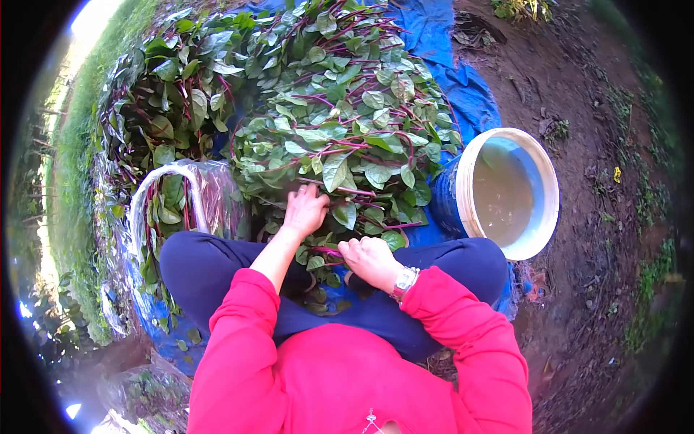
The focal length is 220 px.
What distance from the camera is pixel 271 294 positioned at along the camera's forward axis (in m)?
0.322

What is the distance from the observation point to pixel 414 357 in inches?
14.08

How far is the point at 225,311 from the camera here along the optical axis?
252 millimetres

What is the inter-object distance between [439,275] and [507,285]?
2.023 ft

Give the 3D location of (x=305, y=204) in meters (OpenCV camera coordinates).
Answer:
(-0.099, -0.037, 0.460)

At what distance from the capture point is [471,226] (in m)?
0.403

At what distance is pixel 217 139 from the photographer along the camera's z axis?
64.2cm

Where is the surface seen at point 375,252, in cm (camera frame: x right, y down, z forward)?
(3.9, 5.2, 37.9)

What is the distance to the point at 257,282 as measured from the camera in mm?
309

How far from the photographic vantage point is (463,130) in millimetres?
684

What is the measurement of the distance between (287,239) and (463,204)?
1.152 ft

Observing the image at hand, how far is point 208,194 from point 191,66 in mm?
343

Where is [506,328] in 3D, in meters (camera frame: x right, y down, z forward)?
(0.228, 0.157, 0.243)

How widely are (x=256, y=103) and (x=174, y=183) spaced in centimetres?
38.1

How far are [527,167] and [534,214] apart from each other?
0.437ft

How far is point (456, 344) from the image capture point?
279 mm

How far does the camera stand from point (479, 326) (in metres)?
0.257

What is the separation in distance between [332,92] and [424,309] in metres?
0.565
